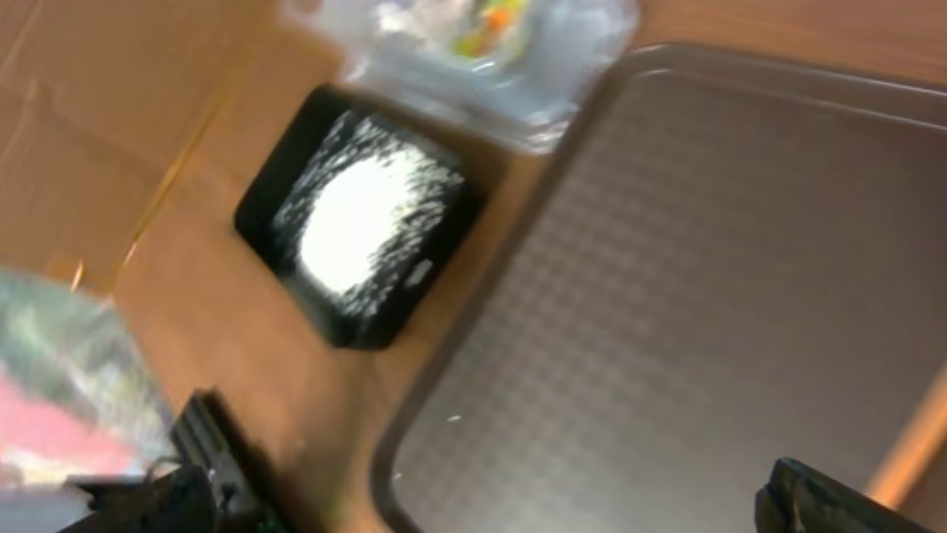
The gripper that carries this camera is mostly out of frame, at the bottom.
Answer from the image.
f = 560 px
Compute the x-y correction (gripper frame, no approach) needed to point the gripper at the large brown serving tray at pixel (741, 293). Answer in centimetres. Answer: 15.9 to the right and 6.2 down
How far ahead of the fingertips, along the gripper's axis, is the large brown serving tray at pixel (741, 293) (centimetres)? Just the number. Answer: 24.0
